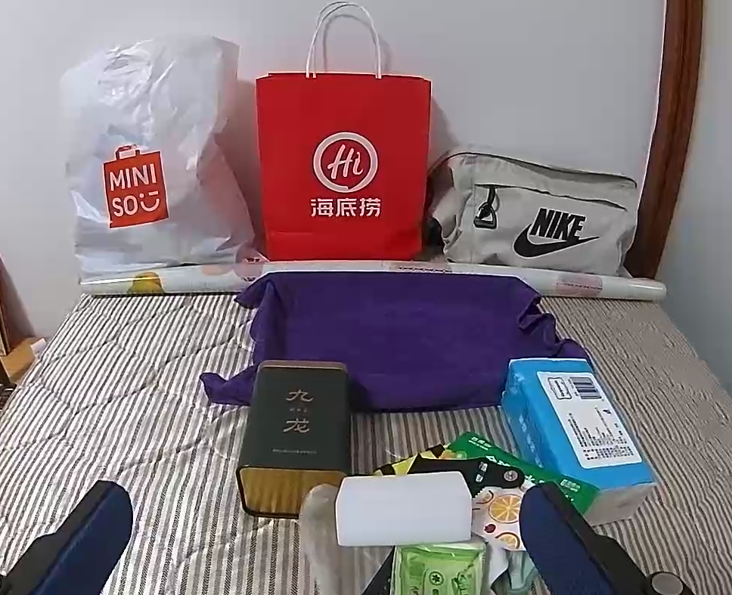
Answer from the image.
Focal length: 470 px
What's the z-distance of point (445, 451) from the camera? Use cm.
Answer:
35.2 centimeters
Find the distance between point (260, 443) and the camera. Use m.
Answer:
0.309 meters
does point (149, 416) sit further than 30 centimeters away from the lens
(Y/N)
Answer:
Y
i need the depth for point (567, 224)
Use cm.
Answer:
64.1 centimeters
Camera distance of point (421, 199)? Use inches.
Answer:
25.4 inches
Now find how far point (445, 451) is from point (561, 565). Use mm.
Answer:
279 millimeters
